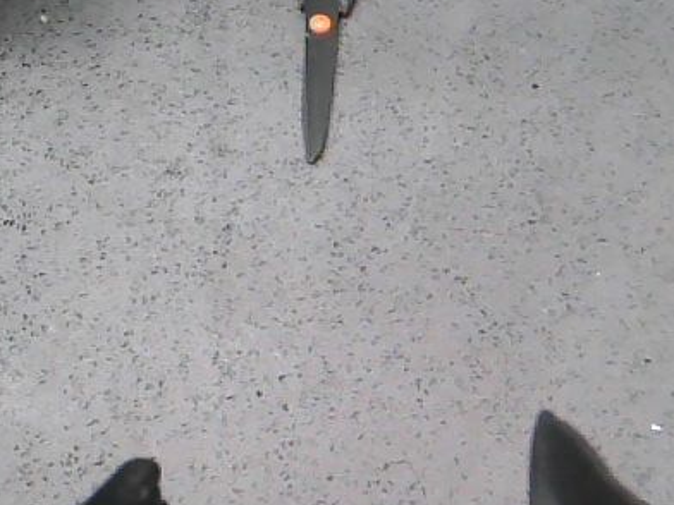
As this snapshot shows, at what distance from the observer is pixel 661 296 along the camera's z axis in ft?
1.056

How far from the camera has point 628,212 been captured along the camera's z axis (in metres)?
0.346

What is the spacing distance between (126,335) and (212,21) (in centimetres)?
17.0

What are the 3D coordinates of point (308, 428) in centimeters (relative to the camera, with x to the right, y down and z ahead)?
(-0.9, 5.8, 27.6)

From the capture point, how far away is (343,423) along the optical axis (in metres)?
0.279

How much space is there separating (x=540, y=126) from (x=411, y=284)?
10.7 cm

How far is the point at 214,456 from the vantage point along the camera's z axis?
268 mm

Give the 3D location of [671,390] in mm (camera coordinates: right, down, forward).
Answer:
(118, 49, 298)

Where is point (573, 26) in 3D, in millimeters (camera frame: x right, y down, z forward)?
(114, -109, 416)

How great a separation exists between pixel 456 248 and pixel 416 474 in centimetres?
9.5

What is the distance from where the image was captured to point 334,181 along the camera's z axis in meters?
0.342

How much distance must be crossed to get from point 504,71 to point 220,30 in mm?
131

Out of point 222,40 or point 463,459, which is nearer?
point 463,459

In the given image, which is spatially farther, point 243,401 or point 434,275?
point 434,275

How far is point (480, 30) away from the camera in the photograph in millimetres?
409

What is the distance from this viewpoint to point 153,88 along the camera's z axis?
36.3 cm

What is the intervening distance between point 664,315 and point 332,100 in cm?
16.2

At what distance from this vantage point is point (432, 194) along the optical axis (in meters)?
0.342

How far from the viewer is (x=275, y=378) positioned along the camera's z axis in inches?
11.26

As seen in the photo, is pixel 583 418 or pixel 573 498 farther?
pixel 583 418

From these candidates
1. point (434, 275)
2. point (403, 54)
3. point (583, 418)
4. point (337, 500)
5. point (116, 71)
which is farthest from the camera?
point (403, 54)

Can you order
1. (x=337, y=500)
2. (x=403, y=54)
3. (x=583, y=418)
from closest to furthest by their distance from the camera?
1. (x=337, y=500)
2. (x=583, y=418)
3. (x=403, y=54)

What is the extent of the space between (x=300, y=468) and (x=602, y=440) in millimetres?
103
